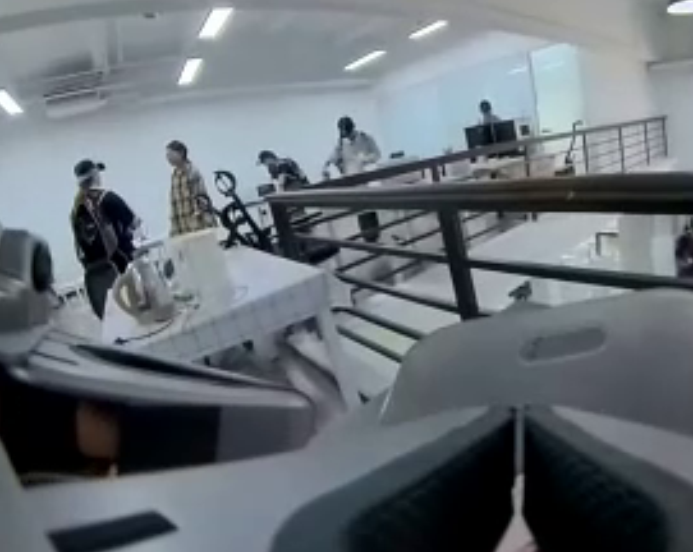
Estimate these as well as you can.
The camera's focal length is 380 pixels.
Operator: Which is nearer to us in this shot, point <259, 420> or point <584, 26>?
Robot: Point <259, 420> is nearer the lens.
Operator: Report the depth value at point <200, 208>. Round it.
Robot: Looks like 12 ft.
Operator: Not the pixel distance, the real one: how far is point <200, 208> from point <625, 198>? Round it.
Robot: Roughly 11 ft.
Operator: Check if point <226, 428> is closer to camera than point <285, 287>.
Robot: Yes
Operator: Judging by depth only, is point <625, 198> nearer to the viewer than point <476, 8>?
Robot: Yes
Operator: If I drew a straight line from point <584, 26> to point <226, 428>, how long would it be? Round it.
Robot: About 17 ft.
Operator: Tell me how far it is between point <259, 420> and point <476, 8>. Round it.
Robot: Approximately 12 ft.
